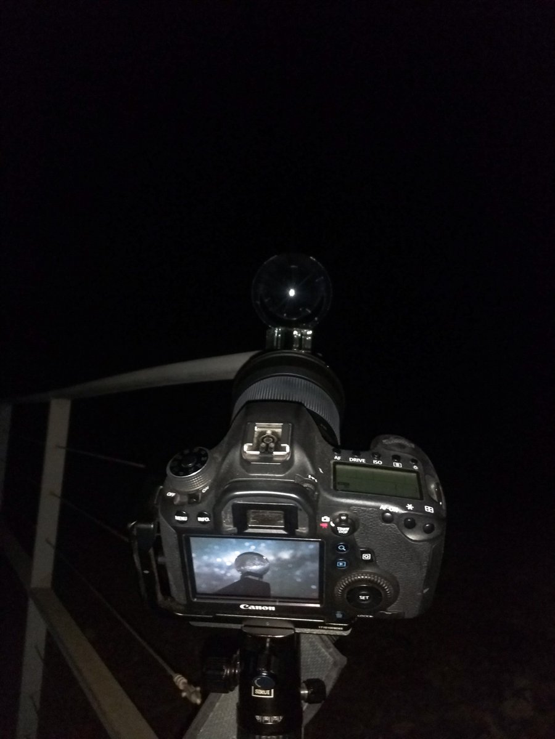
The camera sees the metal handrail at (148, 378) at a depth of 76.0 centimetres.
